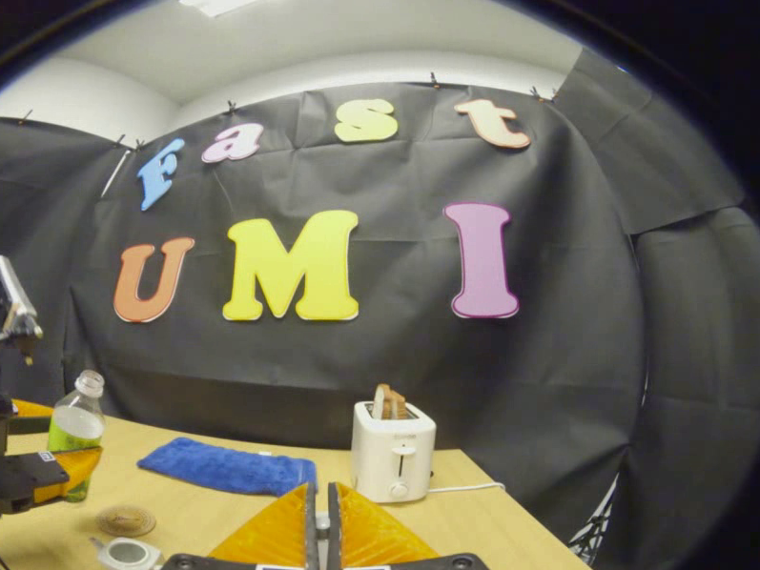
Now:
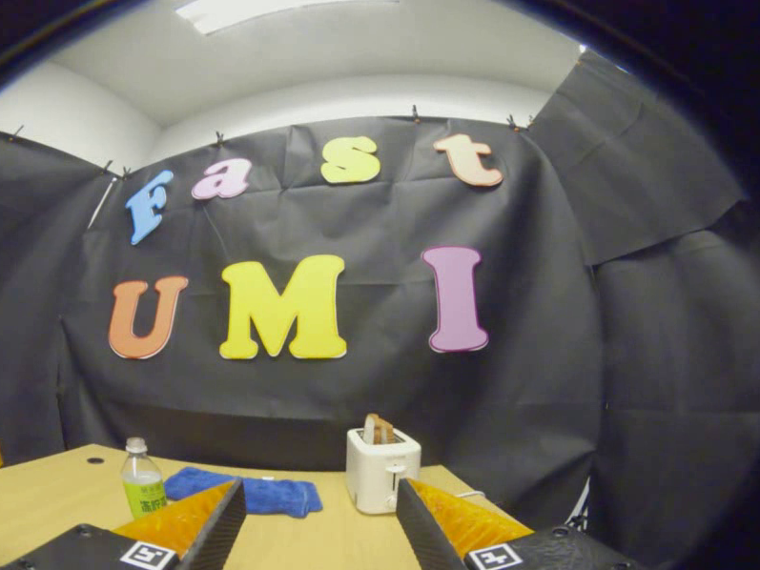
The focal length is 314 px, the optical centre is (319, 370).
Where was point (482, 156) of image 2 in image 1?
[506, 120]
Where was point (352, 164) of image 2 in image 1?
[367, 124]
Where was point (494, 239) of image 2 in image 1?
[523, 200]
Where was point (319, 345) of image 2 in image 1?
[329, 305]
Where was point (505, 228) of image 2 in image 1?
[536, 189]
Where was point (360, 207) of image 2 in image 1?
[377, 164]
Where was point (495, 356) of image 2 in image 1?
[525, 328]
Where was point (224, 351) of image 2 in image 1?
[227, 312]
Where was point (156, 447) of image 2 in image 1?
[156, 416]
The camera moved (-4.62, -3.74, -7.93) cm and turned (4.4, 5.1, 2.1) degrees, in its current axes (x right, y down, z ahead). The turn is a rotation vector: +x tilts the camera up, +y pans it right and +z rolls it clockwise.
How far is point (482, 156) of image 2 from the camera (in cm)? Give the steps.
Same point in image 1: (506, 120)
Lens distortion: too large to triangulate
Depth ≈ 66.6 cm
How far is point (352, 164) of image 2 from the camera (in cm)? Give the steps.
Same point in image 1: (367, 124)
Lens distortion: too large to triangulate
Depth ≈ 78.5 cm
